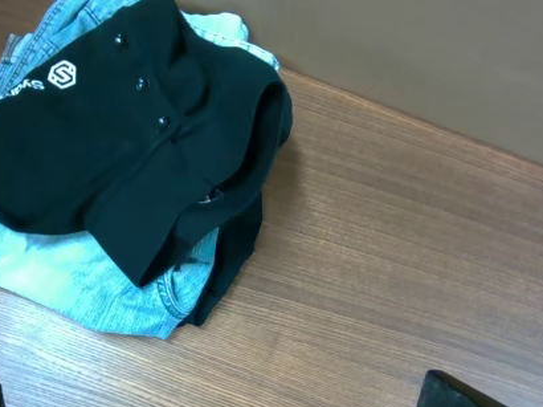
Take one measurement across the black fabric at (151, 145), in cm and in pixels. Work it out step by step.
Actual size: about 21.1 cm
Edge pixels: (27, 81), (258, 200)
Size in the image = sqrt((258 - 27)^2 + (200 - 81)^2) = 260 px
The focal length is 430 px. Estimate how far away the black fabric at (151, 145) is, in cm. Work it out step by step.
Depth = focal length * actual size / size in the image = 430 * 21.1 / 260 = 34.9 cm
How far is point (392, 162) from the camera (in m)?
0.462
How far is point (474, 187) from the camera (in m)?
0.463
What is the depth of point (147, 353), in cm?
38.1
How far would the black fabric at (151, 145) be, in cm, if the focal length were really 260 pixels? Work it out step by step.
Depth = focal length * actual size / size in the image = 260 * 21.1 / 260 = 21.1 cm
